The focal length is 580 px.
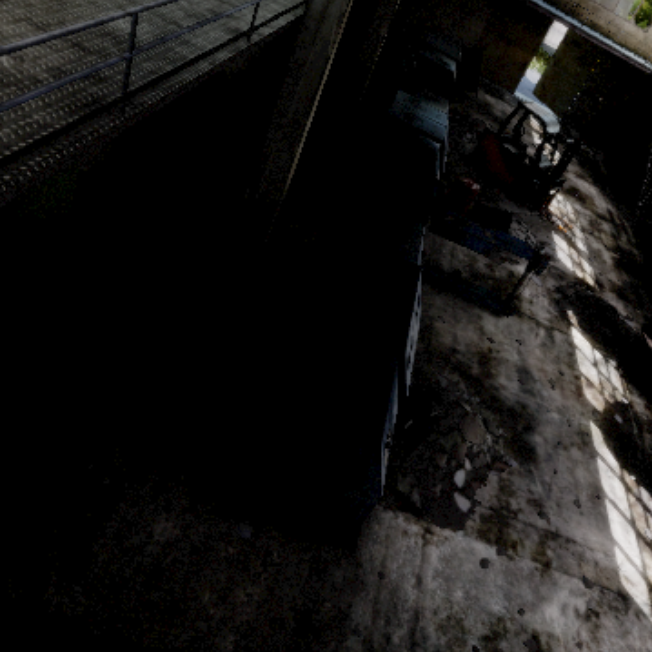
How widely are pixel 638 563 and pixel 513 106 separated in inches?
916

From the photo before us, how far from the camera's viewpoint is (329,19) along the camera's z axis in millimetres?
7592

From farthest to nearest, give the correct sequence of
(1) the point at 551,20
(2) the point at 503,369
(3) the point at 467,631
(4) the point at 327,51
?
1. (1) the point at 551,20
2. (2) the point at 503,369
3. (4) the point at 327,51
4. (3) the point at 467,631

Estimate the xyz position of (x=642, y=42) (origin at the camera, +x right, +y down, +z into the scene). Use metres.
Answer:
(14.55, -12.98, 25.28)

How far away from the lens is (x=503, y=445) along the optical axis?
9.10 meters

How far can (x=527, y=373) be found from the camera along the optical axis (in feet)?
35.6

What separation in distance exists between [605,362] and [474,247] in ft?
14.6

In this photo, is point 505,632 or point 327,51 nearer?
point 505,632

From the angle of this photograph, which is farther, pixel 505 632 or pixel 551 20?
pixel 551 20

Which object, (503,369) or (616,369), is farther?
(616,369)

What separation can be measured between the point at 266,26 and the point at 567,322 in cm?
941

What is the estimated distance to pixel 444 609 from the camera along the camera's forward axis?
21.8 ft

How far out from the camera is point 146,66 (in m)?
4.84

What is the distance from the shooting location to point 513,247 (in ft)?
36.2

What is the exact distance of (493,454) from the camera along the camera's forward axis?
8.78m

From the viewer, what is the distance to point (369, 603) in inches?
253

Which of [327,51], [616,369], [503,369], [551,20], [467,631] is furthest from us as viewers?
[551,20]

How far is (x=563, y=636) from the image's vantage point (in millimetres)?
6842

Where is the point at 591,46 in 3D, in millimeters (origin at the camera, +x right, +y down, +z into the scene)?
(12789, -13385, 26782)

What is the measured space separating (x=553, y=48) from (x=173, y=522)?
49.5 metres

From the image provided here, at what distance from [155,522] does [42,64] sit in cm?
440

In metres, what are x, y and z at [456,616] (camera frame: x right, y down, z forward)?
(1.57, 3.46, 6.62)

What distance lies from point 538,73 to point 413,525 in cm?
3836
